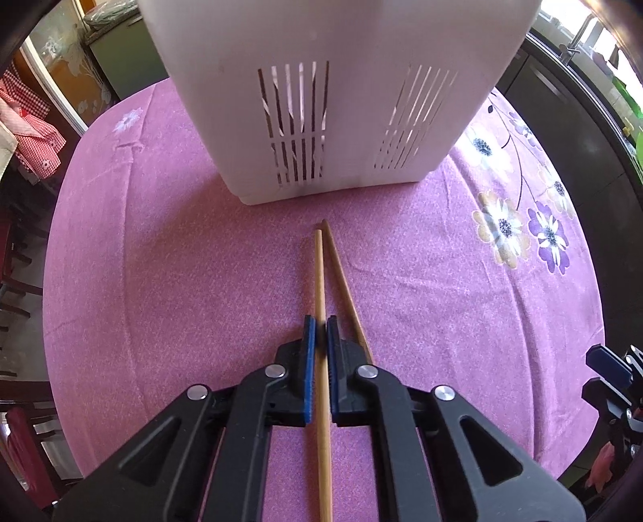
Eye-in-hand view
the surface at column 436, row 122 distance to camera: 9.5 centimetres
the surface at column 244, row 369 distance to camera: 12.3 centimetres
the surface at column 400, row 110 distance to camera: 8.7 centimetres
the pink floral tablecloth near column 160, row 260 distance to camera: 13.9 centimetres
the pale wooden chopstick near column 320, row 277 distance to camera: 13.5 centimetres
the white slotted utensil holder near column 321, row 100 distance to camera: 7.8 centimetres
